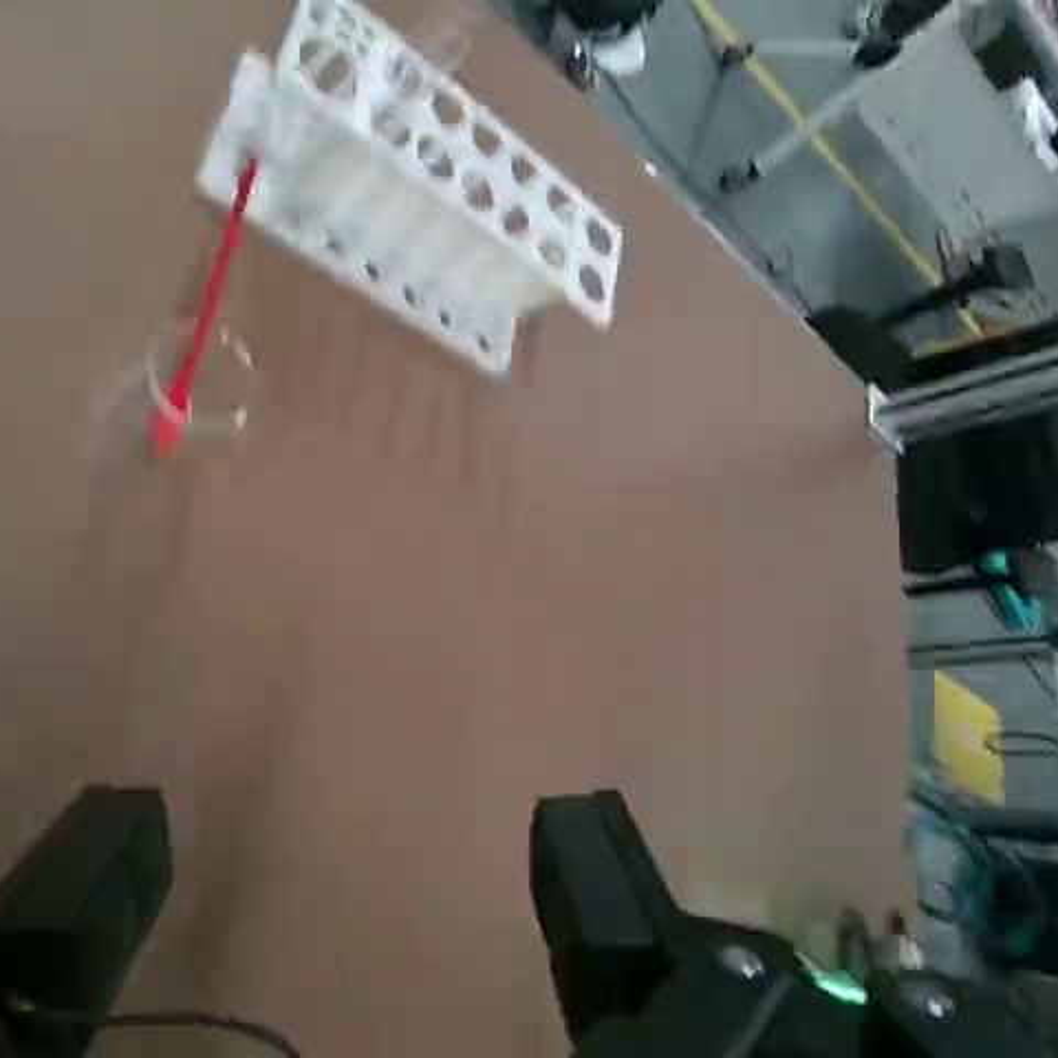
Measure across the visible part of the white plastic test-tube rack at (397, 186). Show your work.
Actual span: about 24.9 cm
Edges: (239, 71), (610, 314)
Apparent span = sqrt((610 - 239)^2 + (314 - 71)^2) = 443 px
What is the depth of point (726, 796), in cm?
62.3
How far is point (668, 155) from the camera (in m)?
2.218
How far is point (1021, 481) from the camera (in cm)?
166.3
